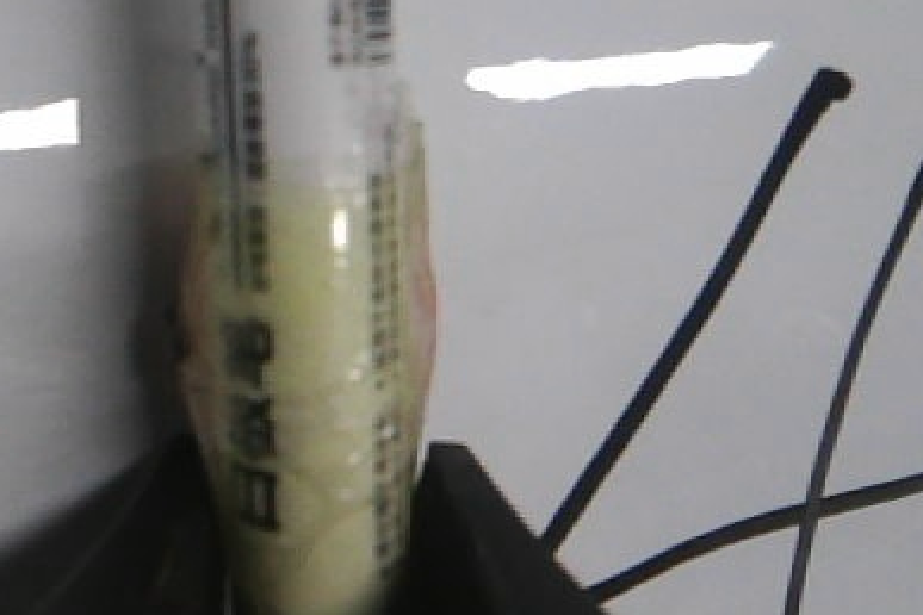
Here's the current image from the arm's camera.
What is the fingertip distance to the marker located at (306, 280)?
roughly 3.3 centimetres

